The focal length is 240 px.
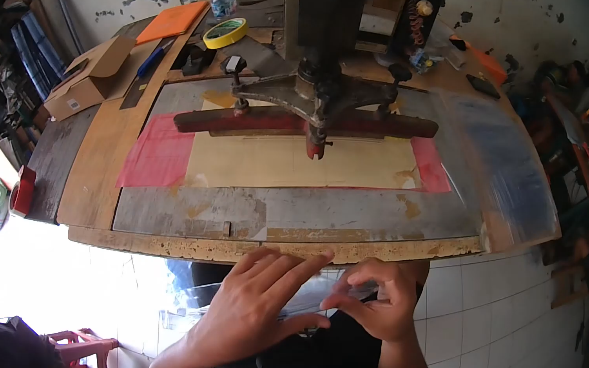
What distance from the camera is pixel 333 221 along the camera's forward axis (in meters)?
0.387

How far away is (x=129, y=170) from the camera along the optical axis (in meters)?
0.416

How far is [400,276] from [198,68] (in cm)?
63.5

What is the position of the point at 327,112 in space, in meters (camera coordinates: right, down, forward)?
(0.043, -0.092, 0.303)

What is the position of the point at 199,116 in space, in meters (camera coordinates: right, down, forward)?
(-0.164, -0.118, 0.385)

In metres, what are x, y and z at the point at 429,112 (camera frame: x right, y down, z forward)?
(0.338, -0.183, 0.519)

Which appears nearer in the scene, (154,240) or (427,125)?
(154,240)

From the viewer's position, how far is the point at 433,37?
50.3 cm

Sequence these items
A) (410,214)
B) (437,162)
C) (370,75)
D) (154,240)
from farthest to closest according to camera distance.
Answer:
1. (370,75)
2. (437,162)
3. (410,214)
4. (154,240)

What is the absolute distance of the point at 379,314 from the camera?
225 millimetres

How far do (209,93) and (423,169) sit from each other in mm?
505

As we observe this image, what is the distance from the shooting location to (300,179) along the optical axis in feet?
1.362

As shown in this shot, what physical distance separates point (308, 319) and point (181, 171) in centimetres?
34.1

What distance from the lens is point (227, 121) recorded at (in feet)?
1.270

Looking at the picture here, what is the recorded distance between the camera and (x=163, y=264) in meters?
1.085

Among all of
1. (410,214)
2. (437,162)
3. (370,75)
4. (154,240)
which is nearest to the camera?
(154,240)

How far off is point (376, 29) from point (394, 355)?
640 millimetres

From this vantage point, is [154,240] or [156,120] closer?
[154,240]

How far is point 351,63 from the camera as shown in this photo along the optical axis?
0.610 m

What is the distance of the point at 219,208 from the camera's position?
1.272ft

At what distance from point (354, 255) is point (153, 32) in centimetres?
98.6

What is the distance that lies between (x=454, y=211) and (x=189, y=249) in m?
0.496

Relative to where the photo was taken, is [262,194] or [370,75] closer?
[262,194]
